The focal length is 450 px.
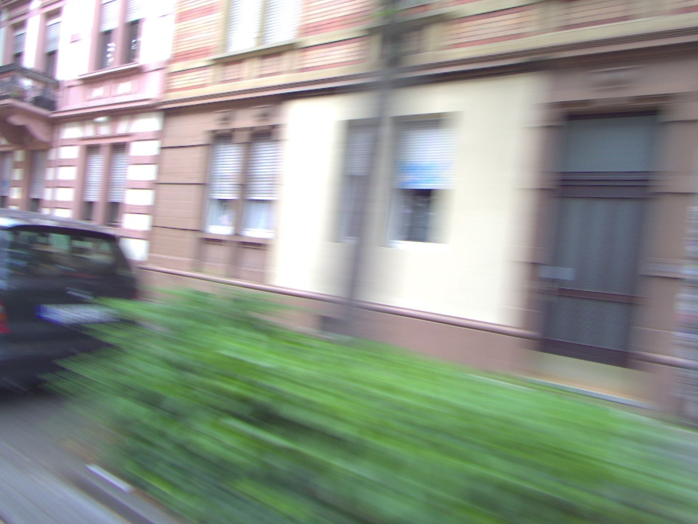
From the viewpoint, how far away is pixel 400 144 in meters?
2.77

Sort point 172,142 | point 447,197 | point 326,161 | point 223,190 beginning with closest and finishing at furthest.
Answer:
point 447,197
point 326,161
point 223,190
point 172,142

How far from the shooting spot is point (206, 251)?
29.6 feet

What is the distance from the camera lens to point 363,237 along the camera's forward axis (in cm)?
270

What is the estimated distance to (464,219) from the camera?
615 cm

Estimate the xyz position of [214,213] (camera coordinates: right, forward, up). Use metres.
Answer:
(-2.77, 9.28, 0.97)

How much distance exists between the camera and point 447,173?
6327 mm

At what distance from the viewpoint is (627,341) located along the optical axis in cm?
524

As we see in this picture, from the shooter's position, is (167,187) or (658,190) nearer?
(658,190)

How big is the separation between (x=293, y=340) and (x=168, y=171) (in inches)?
197

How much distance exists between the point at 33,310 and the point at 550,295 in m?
5.49

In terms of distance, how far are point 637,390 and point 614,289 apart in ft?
3.78

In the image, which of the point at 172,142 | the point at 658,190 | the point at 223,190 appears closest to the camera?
the point at 658,190

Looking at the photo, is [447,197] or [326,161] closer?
[447,197]

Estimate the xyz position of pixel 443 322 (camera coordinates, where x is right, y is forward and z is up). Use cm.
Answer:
(129, 611, -80)

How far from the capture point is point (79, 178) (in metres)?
11.4

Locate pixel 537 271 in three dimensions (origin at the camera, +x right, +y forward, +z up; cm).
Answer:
(241, 568, -11)

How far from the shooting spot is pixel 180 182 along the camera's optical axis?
370 inches

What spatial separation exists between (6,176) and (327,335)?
12881 millimetres

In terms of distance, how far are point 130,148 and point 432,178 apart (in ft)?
23.6

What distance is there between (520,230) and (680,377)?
2.31 meters

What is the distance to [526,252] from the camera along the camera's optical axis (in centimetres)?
565

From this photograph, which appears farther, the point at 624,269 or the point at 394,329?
the point at 394,329
